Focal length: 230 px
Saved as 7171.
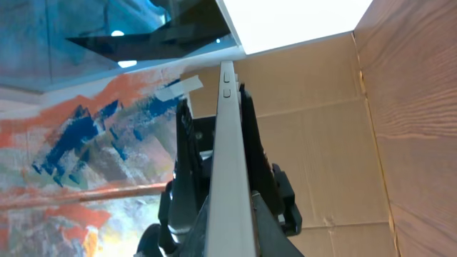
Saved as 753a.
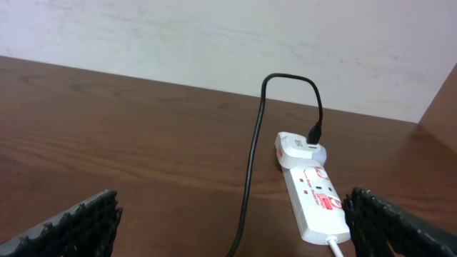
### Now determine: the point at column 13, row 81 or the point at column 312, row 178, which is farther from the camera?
The point at column 13, row 81

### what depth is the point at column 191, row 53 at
0.569 metres

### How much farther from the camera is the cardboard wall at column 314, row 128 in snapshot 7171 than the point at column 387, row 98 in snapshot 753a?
0.141 metres

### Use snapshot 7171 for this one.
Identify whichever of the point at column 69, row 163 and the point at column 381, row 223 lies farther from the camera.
The point at column 69, row 163

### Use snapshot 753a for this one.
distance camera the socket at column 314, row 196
0.297 metres

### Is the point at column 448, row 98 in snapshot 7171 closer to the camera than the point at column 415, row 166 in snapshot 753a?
Yep

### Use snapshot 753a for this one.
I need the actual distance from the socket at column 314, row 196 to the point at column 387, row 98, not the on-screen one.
0.479 metres

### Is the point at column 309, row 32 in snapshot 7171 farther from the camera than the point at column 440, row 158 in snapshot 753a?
Yep

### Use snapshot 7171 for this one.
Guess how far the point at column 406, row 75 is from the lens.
0.488 metres

